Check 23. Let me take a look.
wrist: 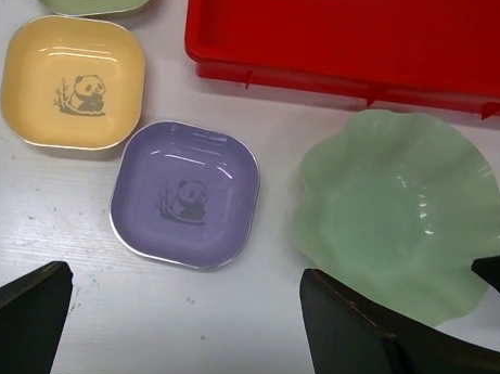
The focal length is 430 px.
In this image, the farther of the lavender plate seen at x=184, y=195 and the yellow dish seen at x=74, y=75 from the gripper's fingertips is the yellow dish.
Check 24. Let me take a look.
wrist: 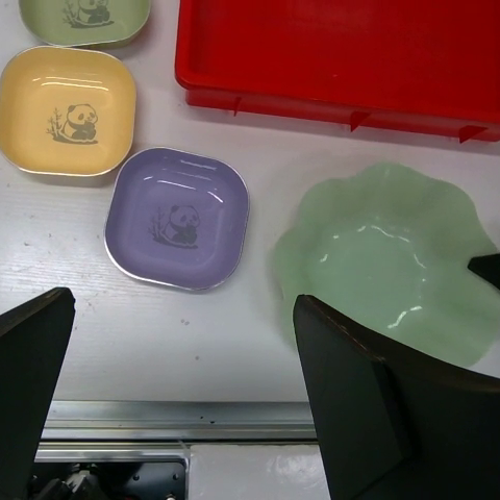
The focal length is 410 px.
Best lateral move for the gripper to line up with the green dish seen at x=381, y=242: right.
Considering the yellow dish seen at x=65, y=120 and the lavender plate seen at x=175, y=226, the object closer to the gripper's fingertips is the lavender plate.
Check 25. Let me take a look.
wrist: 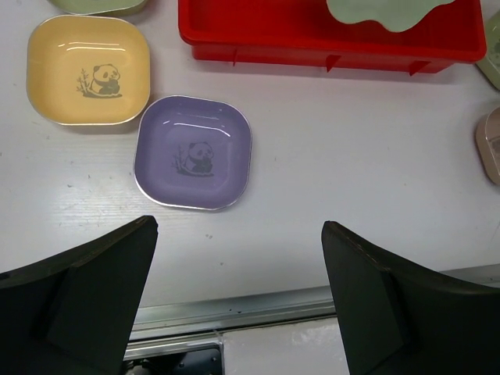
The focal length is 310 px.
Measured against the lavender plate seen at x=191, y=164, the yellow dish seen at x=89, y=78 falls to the left in the image.
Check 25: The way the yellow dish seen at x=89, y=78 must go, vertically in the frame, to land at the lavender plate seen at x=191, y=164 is down.
